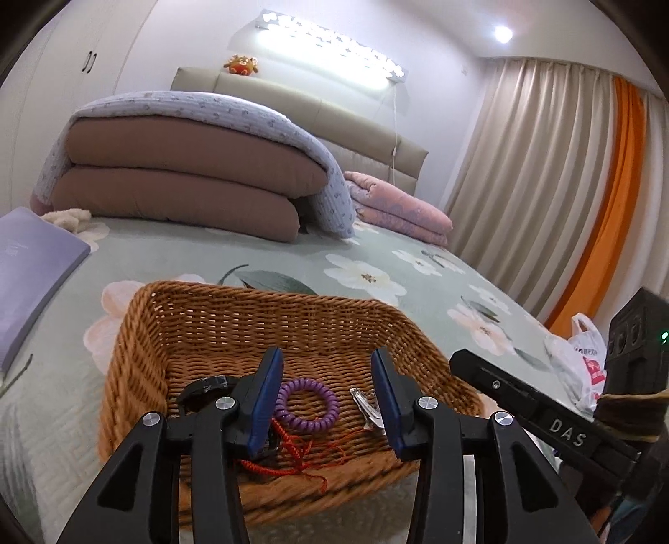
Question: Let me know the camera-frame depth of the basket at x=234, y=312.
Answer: Approx. 22.7 centimetres

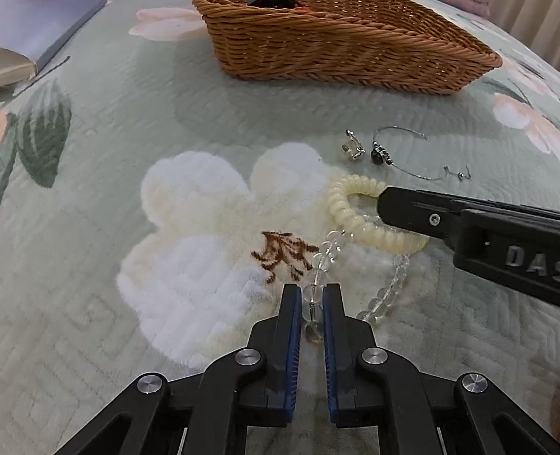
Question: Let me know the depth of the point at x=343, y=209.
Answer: Approx. 15.2 centimetres

